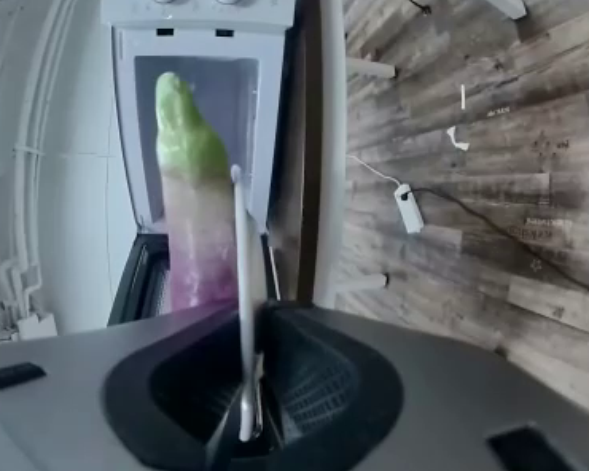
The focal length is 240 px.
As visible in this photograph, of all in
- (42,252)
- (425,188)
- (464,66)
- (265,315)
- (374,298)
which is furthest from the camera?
(42,252)

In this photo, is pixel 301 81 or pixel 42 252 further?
pixel 42 252

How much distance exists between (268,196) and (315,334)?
32.4 cm

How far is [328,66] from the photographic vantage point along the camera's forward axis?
26.4 centimetres

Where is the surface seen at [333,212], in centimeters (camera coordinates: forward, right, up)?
(32.2, 5.2, 3.0)

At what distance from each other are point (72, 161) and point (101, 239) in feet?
2.800

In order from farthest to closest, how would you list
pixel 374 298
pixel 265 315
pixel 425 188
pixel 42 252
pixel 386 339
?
1. pixel 42 252
2. pixel 374 298
3. pixel 425 188
4. pixel 265 315
5. pixel 386 339

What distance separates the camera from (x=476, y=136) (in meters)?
0.710

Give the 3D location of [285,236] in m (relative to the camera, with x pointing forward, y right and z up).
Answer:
(0.363, -0.013, -0.002)

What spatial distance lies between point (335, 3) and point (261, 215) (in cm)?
35.2

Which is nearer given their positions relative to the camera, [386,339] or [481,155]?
[386,339]

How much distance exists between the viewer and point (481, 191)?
0.737 m

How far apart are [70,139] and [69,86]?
0.576m

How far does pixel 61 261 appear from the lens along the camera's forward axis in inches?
74.49

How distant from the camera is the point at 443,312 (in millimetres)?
944

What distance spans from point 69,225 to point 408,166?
9.597 feet

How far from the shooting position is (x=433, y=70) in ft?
2.641

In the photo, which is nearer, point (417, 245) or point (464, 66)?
point (464, 66)

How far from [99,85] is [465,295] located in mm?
3156

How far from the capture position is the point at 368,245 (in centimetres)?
149.1

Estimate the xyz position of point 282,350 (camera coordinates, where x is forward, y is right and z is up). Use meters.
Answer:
(0.101, -0.004, -0.049)

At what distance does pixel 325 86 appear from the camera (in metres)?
0.270

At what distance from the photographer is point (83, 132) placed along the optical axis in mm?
1675
